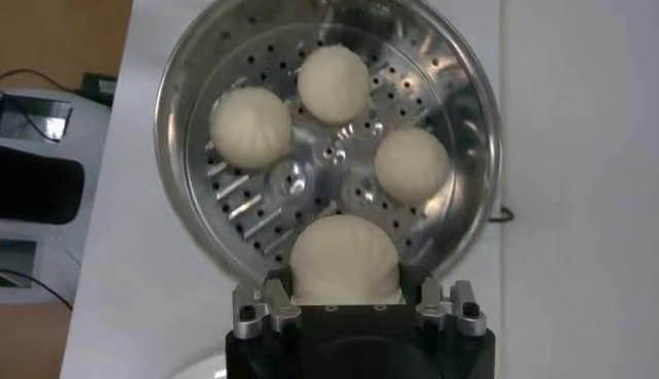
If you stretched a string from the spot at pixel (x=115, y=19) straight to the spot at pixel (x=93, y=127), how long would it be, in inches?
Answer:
21.5 in
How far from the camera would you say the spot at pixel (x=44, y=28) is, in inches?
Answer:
45.8 in
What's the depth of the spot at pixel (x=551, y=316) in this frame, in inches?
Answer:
20.5 in
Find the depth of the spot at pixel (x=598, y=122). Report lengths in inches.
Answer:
23.2 in
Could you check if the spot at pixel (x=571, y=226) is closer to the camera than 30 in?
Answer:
yep
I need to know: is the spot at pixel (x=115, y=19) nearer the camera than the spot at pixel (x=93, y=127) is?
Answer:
nope
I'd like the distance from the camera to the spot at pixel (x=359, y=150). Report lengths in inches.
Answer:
13.9 in
